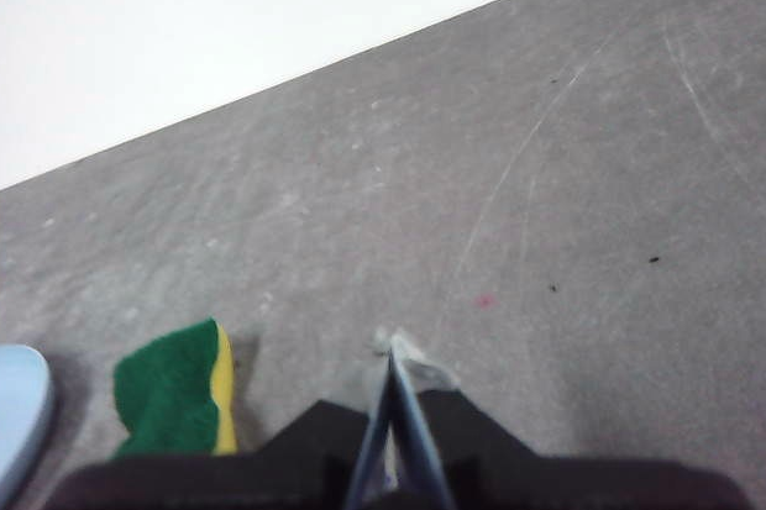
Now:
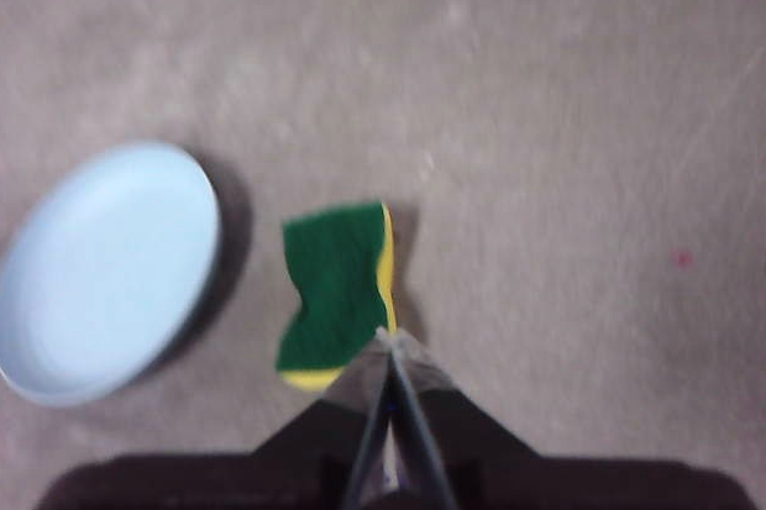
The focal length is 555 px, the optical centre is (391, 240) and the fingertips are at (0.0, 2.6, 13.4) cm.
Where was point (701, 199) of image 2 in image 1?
[489, 259]
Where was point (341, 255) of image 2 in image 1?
[171, 370]
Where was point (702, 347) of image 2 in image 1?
[517, 359]
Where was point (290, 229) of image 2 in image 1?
[120, 365]
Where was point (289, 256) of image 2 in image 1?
[118, 392]
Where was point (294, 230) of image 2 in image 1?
[125, 364]
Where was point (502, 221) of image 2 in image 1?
[334, 321]
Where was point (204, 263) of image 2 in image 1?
[27, 428]
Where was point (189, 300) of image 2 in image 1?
[9, 462]
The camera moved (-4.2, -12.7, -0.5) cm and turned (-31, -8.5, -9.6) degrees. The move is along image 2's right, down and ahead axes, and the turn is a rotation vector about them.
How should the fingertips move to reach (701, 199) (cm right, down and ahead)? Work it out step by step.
In image 1: (489, 259)
Lens distortion: small
With the camera's turn undone = (489, 259) rotated by (31, 8.5, 9.6) degrees = (622, -45)
Parallax in y = -45 − 199 = -244 px
Pixels from centre = -45 − 240 = -285 px
Depth = (focal length × move down − pixels from centre × move ahead) / parallax = (555 × (-12.7) − (-285) × (-0.5)) / (-244) = (-7048.5 − 142.5) / (-244) = -7191 / (-244) = 29.5 cm
Right of the camera ≈ 16.3 cm
Down from the camera ≈ -2.2 cm
From the fingertips = (right, down, depth) − fingertips = (16.3, -2.2, 29.5) − (0.0, 2.6, 13.4) = (16.3, -4.8, 16.1) cm
Between the fingers? no
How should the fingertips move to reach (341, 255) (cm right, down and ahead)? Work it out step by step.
In image 1: (171, 370)
Lens distortion: small
With the camera's turn undone = (171, 370) rotated by (31, 8.5, 9.6) degrees = (264, 31)
Parallax in y = 31 − 255 = -224 px
Pixels from centre = 31 − 240 = -209 px
Depth = (focal length × move down − pixels from centre × move ahead) / parallax = (555 × (-12.7) − (-209) × (-0.5)) / (-224) = (-7048.5 − 104.5) / (-224) = -7153 / (-224) = 31.9 cm
Right of the camera = (x − centre x) × depth / focal length = (341 − 391) × 31.9 / 555 = -2.9 cm
Down from the camera = (y − centre y) × depth / focal length = (255 − 240) × 31.9 / 555 = 0.9 cm
From the fingertips = (right, down, depth) − fingertips = (-2.9, 0.9, 31.9) − (0.0, 2.6, 13.4) = (-2.9, -1.7, 18.5) cm
Between the fingers? no
